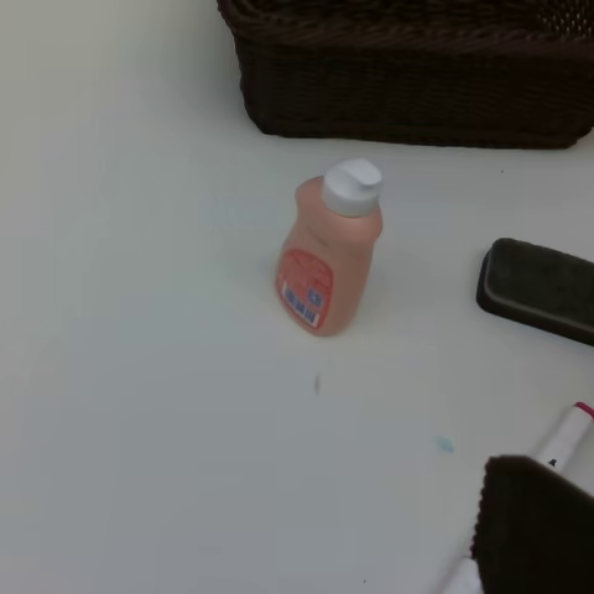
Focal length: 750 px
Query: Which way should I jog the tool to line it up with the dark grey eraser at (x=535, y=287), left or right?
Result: Right
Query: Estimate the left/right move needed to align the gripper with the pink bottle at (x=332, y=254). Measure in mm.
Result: Right by 60 millimeters
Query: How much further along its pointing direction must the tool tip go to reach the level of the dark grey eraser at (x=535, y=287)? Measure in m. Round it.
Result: ~0.30 meters
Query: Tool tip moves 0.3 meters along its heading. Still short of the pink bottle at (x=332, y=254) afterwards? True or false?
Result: False
